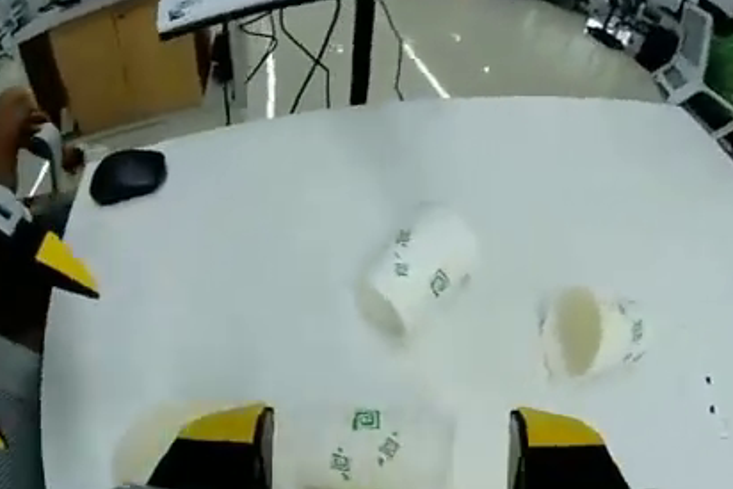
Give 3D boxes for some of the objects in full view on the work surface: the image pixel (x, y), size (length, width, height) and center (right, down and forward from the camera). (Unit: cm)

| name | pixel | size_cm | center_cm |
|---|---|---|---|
| white paper cup | [584, 331] | [8.4, 4.7, 7.3] | [16.7, 7.6, 24.0] |
| white paper cup | [427, 260] | [8.1, 5.4, 6.5] | [3.8, 2.8, 27.1] |

